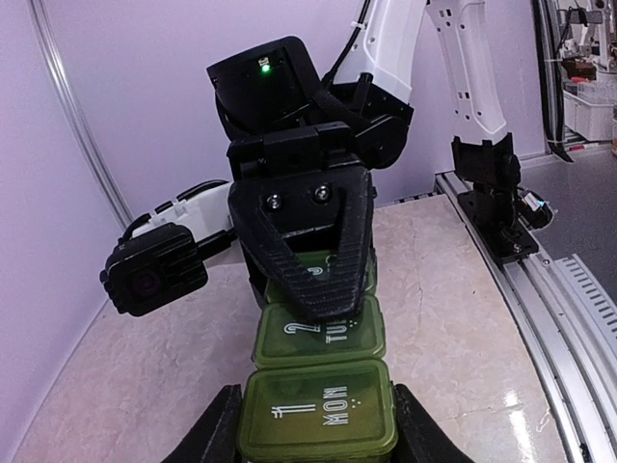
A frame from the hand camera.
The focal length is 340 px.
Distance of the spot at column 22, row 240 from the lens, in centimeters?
47.3
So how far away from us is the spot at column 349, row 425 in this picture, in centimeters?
7.1
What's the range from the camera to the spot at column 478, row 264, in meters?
0.423
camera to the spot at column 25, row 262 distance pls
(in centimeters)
47.2
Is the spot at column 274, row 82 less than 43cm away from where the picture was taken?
Yes
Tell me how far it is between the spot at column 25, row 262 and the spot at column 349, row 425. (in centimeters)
66.6
